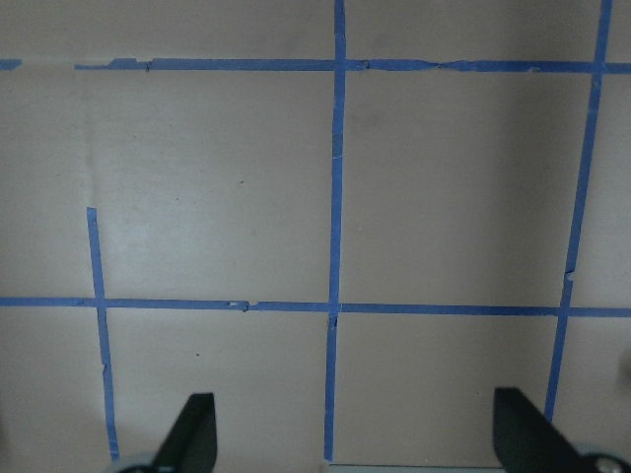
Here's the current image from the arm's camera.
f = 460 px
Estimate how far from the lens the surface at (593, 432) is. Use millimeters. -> 506 mm
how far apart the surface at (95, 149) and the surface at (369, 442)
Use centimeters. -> 42.7 cm
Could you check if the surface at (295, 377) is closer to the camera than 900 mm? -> yes
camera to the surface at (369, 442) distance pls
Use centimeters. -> 51.6 cm
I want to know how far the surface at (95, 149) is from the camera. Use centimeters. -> 44.9 cm
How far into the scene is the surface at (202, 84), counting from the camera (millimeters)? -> 433 mm
